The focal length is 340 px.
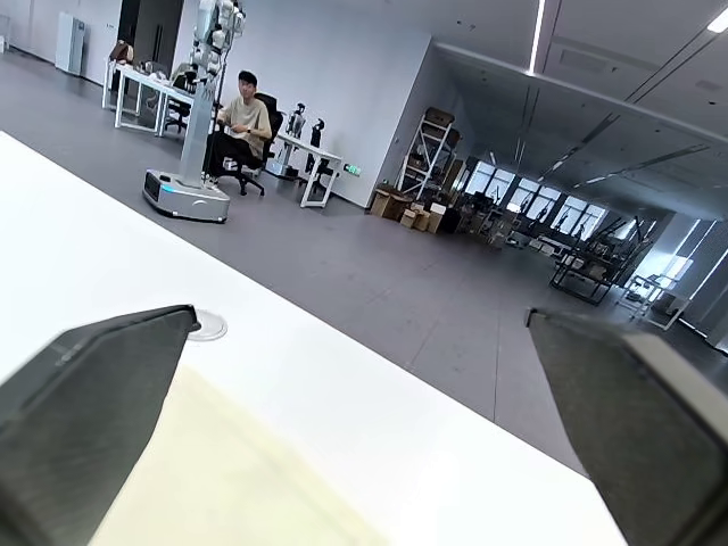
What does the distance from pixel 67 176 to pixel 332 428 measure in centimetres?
65.4

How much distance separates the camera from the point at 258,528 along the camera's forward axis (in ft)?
0.694

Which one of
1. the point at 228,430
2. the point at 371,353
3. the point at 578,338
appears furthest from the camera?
the point at 371,353

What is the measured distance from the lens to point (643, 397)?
0.183 feet

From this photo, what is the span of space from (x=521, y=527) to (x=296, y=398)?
0.217 metres

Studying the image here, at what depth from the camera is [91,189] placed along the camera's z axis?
1.923ft

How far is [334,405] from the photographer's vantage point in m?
0.332

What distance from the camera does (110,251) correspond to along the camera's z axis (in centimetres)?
43.2

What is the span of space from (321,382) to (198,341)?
129 millimetres

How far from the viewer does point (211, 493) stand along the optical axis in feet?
0.721

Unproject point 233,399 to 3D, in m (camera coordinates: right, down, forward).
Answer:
(-0.109, 0.092, 0.294)

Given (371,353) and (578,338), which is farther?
(371,353)

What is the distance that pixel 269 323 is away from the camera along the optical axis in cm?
41.8

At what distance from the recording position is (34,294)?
0.319m

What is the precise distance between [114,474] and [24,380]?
0.025m

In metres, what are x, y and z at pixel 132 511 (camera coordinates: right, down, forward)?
(-0.130, 0.124, 0.194)

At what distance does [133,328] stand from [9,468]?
0.031m

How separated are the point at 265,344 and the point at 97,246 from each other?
0.258 m

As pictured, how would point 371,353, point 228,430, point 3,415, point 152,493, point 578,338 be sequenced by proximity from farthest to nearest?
point 371,353 > point 228,430 > point 152,493 > point 578,338 > point 3,415

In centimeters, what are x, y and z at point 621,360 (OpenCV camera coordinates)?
(4.5, 1.2, 6.0)

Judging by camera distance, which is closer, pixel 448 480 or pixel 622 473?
pixel 622 473

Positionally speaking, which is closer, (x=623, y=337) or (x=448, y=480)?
(x=623, y=337)

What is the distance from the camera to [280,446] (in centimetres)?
26.9
